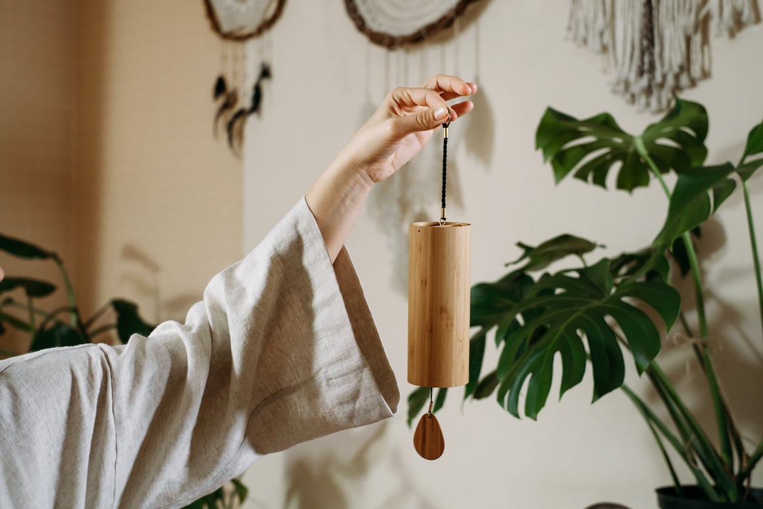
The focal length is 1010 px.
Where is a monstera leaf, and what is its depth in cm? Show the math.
Position in the image: (579, 322)
Opposite edges: (498, 379), (667, 285)
Size in the image = √((667 − 498)² + (379 − 285)²) = 193 px
Actual size ≈ 22.5 cm
Distance from the camera = focal length × actual size / size in the image = 1010 × 22.5 / 193 = 117.7 cm
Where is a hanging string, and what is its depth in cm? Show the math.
Position in the image: (444, 166)
Opposite edges: (441, 224), (448, 110)
Size in the image = √((448 − 441)² + (224 − 110)²) = 114 px
Actual size ≈ 11.8 cm
Distance from the camera = focal length × actual size / size in the image = 1010 × 11.8 / 114 = 104.5 cm
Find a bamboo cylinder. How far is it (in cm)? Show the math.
Position in the image: (439, 304)
Opposite edges: (437, 386), (439, 223)
Size in the image = √((439 − 437)² + (386 − 223)²) = 163 px
Actual size ≈ 16.2 cm
Distance from the camera = focal length × actual size / size in the image = 1010 × 16.2 / 163 = 100.4 cm
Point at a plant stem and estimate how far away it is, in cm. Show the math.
Position in the image: (702, 327)
Opposite edges: (637, 137), (733, 469)
Size in the image = √((733 − 637)² + (469 − 137)²) = 346 px
Actual size ≈ 48.0 cm
Distance from the camera = focal length × actual size / size in the image = 1010 × 48.0 / 346 = 140.1 cm
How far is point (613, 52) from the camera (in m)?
1.629
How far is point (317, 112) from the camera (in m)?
2.025
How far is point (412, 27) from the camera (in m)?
1.865
